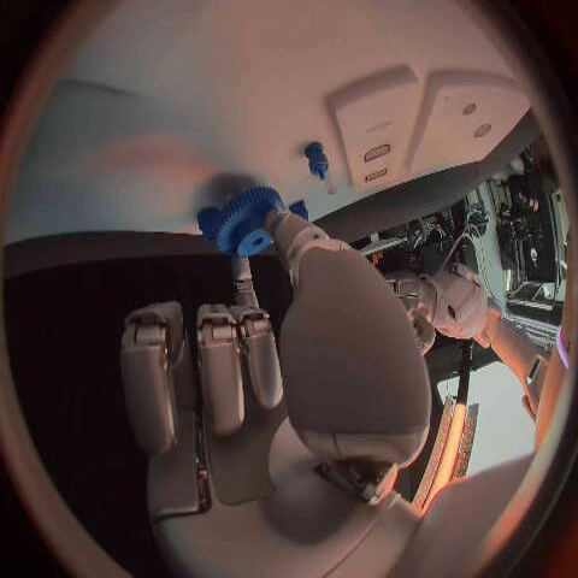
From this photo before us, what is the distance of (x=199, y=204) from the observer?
11.7 centimetres

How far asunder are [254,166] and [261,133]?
27 millimetres

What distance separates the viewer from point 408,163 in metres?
0.121

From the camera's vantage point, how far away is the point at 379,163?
0.118 metres

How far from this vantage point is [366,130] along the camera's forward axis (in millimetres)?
80

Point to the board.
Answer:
[157,108]

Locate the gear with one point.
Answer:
[247, 219]

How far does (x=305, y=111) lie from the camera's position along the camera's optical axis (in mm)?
68

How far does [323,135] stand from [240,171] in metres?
0.061

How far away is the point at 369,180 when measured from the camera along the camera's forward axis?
14.6 cm

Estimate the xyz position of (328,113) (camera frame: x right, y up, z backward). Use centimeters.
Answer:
(2.5, 8.1, -7.1)

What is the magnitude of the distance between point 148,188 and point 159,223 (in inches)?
1.74

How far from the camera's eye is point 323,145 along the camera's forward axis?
0.096 meters

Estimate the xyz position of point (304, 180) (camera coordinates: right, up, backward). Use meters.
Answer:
(0.018, 0.080, -0.135)

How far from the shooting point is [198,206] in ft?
0.391

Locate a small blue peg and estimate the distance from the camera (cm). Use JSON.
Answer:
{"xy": [317, 158], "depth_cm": 9.7}

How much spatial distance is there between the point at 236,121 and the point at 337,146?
0.075 m

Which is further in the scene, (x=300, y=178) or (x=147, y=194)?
(x=300, y=178)

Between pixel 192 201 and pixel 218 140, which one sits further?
pixel 192 201
